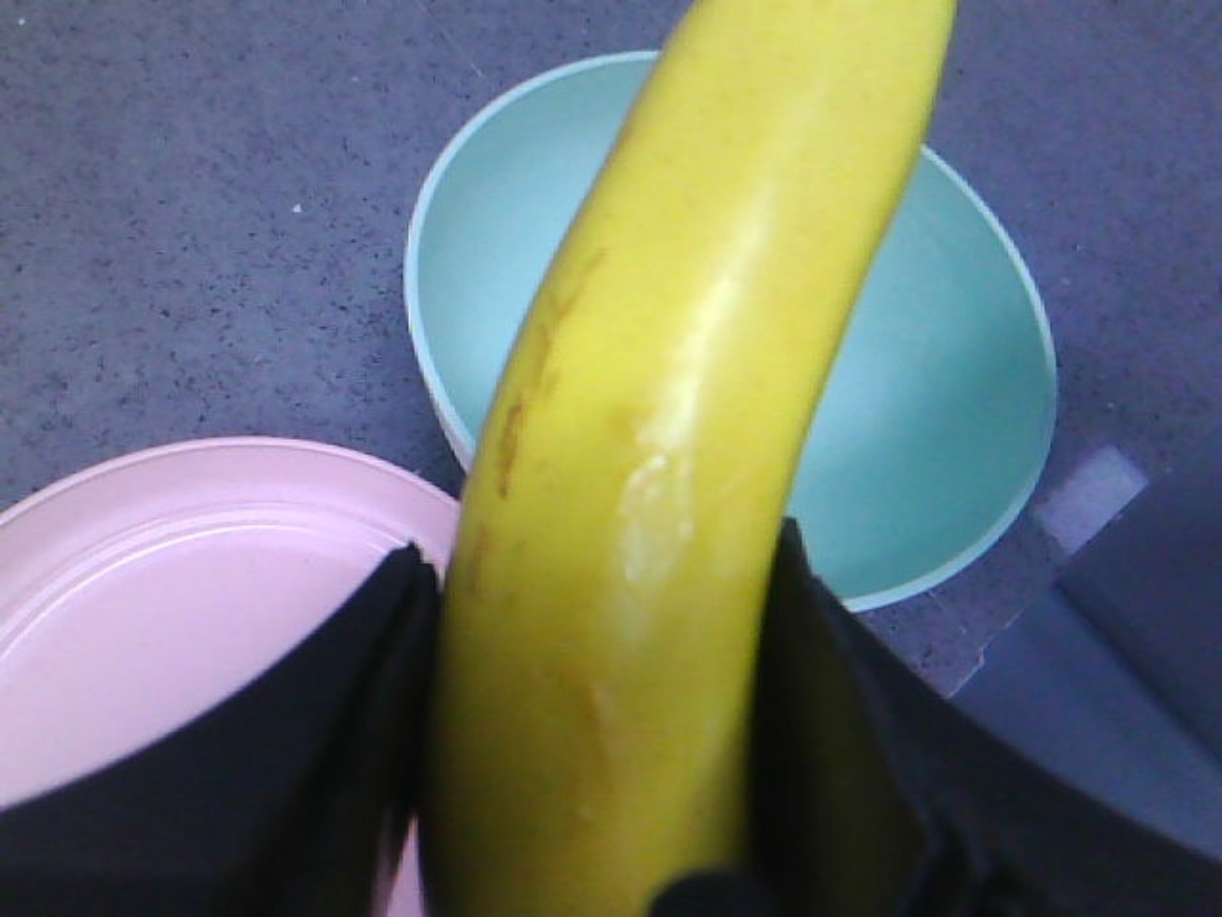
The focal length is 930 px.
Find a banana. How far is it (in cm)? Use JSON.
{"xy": [625, 495], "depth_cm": 9.8}
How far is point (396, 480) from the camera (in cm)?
30.0
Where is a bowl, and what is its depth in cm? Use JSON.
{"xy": [930, 430], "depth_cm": 31.2}
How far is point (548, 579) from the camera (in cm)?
9.8
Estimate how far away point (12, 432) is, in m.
0.311
